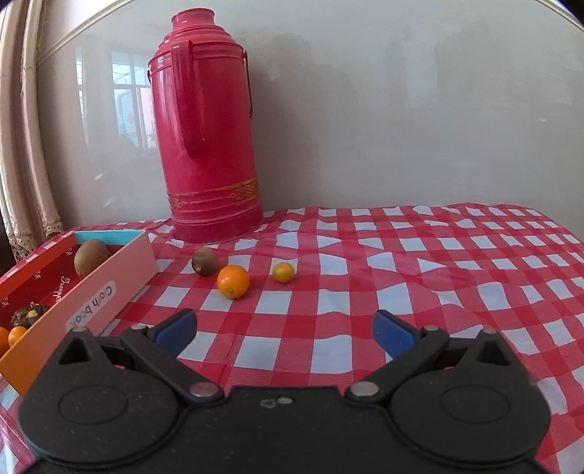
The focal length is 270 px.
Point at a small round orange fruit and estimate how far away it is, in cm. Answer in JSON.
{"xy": [283, 272], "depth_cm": 26.8}
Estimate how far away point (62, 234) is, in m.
0.511
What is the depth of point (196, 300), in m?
0.258
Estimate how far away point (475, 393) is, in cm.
4.6
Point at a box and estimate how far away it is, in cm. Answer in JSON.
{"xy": [65, 298], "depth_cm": 17.1}
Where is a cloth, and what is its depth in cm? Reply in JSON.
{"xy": [463, 269], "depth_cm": 24.0}
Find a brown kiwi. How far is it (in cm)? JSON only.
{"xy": [203, 262], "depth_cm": 29.0}
